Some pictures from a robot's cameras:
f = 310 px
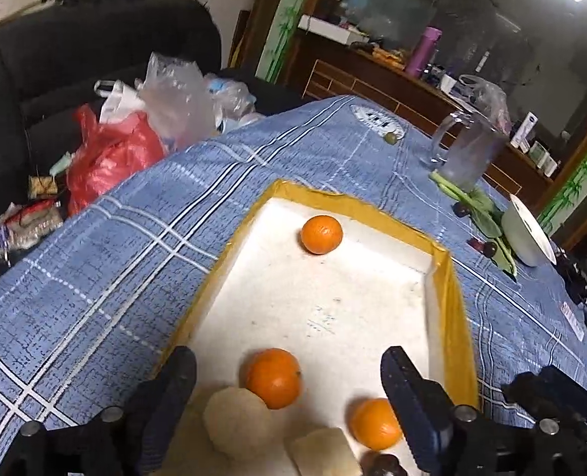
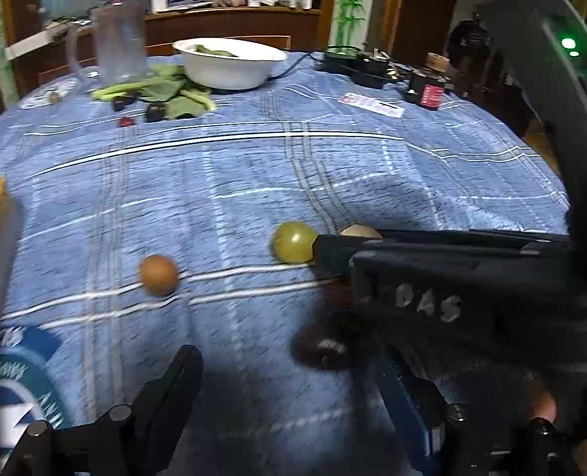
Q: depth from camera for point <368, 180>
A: 23.1 cm from the camera.
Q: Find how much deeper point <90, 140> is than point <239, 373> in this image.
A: That's about 12.7 cm.
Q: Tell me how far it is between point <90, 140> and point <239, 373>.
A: approx 27.5 cm
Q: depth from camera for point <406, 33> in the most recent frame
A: Depth: 360.7 cm.
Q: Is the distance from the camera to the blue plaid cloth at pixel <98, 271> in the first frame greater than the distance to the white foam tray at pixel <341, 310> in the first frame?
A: nope
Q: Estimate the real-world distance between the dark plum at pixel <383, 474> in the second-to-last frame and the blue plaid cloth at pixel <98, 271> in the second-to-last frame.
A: I get 22.3 cm.
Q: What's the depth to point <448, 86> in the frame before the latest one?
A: Point <448, 86> in the frame before the latest one sits about 103.6 cm away.
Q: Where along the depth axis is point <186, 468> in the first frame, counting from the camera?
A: I'd say 12.4 cm.
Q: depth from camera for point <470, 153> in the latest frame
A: Somewhere near 32.6 cm.
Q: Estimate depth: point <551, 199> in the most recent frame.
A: I'd estimate 27.9 cm.
